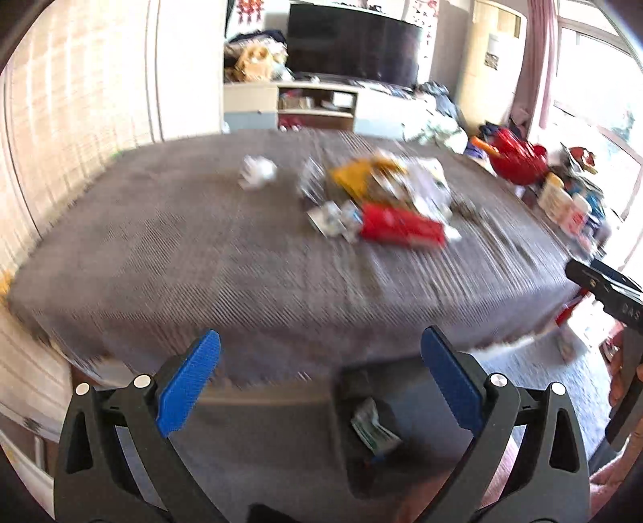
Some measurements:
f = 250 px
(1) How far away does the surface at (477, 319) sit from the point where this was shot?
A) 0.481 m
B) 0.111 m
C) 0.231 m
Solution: C
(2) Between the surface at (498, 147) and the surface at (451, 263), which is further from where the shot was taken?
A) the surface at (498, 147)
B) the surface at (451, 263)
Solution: A
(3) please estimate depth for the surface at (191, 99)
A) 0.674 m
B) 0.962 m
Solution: A
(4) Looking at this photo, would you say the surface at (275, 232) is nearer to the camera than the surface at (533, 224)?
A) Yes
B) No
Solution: A
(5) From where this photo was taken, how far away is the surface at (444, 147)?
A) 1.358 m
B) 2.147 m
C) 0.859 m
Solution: A
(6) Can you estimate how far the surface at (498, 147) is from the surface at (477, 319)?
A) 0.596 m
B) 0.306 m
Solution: A
